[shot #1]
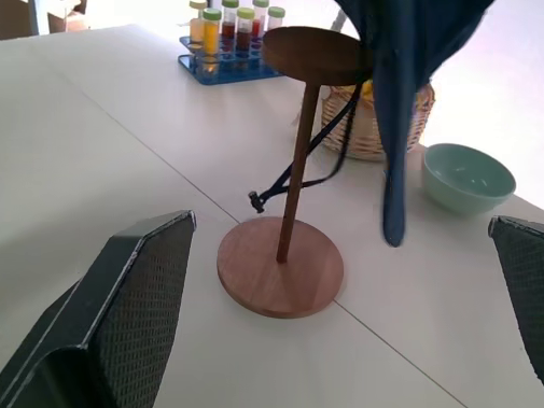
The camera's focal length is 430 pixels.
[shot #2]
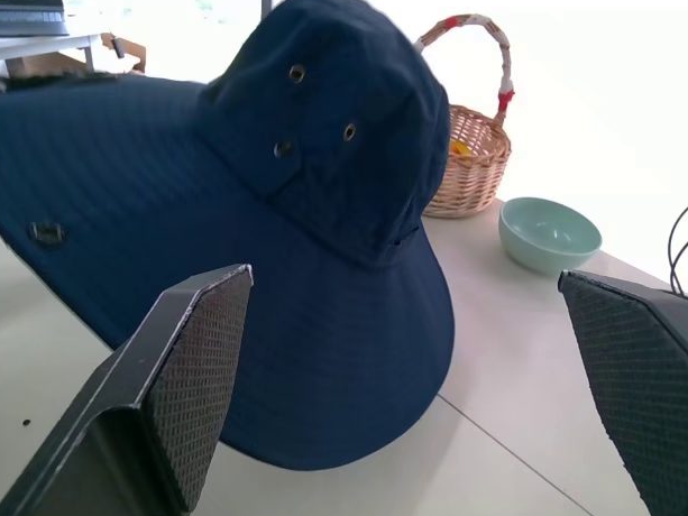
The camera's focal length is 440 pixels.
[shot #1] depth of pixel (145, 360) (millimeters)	73
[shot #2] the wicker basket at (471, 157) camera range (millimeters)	585
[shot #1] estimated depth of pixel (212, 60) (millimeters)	788
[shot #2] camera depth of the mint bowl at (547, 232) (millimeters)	622
